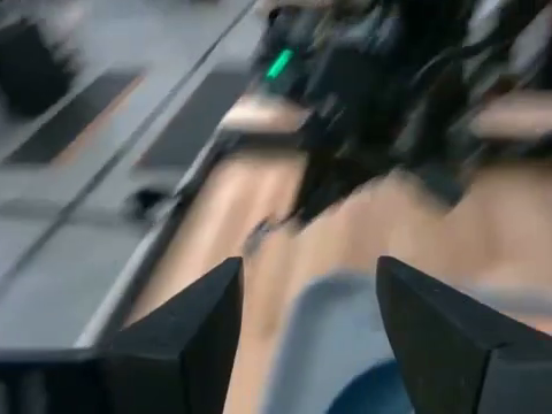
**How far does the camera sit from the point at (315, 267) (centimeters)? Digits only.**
46.4

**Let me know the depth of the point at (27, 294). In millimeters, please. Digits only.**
1588

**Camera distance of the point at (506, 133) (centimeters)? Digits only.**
55.7

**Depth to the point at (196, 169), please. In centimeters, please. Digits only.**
61.5

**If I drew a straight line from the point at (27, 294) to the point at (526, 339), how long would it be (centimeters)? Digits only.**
191.9

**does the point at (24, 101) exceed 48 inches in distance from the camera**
Yes.

